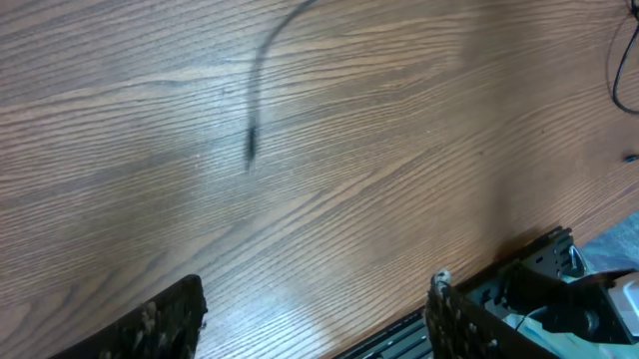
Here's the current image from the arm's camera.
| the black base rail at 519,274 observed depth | 444mm |
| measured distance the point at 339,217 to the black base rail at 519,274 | 272mm |
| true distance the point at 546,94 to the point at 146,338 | 608mm |
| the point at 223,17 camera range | 323mm |
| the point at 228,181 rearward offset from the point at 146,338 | 273mm |
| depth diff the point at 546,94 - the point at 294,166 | 140mm |
